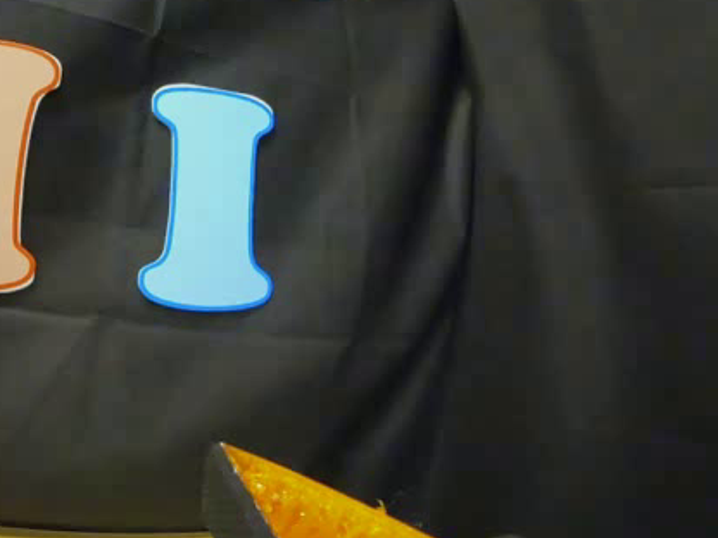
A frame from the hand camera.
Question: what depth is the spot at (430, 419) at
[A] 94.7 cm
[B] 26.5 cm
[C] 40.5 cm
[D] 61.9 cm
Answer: [A] 94.7 cm

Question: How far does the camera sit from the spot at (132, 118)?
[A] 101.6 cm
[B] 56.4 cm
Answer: [B] 56.4 cm

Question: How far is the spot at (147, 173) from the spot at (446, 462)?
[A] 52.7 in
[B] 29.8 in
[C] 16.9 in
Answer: [B] 29.8 in

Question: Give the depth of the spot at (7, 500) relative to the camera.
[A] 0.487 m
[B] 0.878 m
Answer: [A] 0.487 m

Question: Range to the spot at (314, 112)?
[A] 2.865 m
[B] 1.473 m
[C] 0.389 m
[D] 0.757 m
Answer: [D] 0.757 m

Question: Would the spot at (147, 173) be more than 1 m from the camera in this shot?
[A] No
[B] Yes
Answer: [A] No

